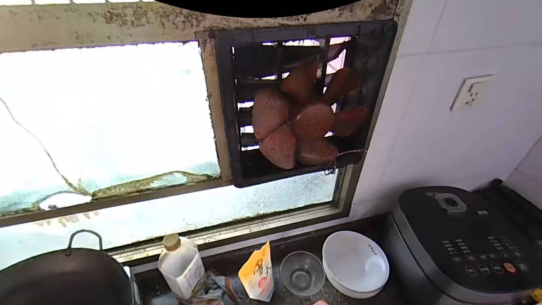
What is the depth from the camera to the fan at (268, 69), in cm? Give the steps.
Opposite edges: (214, 38), (394, 38)
Physical span across the line of sight ≈ 38.3 cm
Span in pixels = 394 - 214 = 180 px
Focal length ≈ 250 px
Depth = focal length · physical span / span in pixels = 250 · 38.3 / 180 = 53.2 cm
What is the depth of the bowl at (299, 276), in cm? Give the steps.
Opposite edges: (302, 250), (302, 297)
Physical span across the line of sight ≈ 13.5 cm
Span in pixels = 297 - 250 = 47 px
Depth = focal length · physical span / span in pixels = 250 · 13.5 / 47 = 71.8 cm
